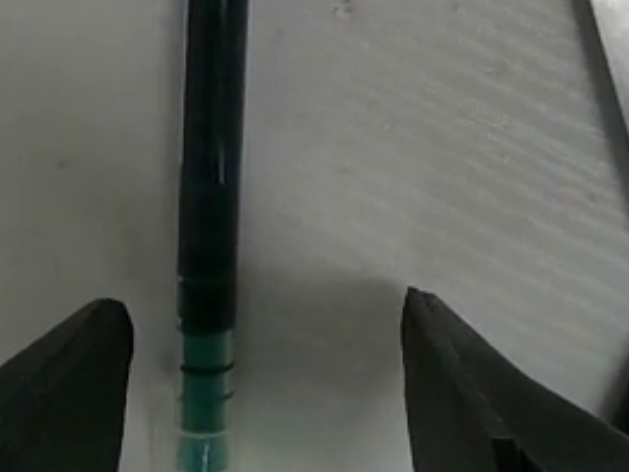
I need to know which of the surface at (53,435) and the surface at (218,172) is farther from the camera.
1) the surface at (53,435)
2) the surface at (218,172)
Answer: 2
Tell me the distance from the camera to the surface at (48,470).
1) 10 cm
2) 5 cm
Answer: 1
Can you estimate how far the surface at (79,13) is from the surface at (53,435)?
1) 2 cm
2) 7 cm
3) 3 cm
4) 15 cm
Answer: 2
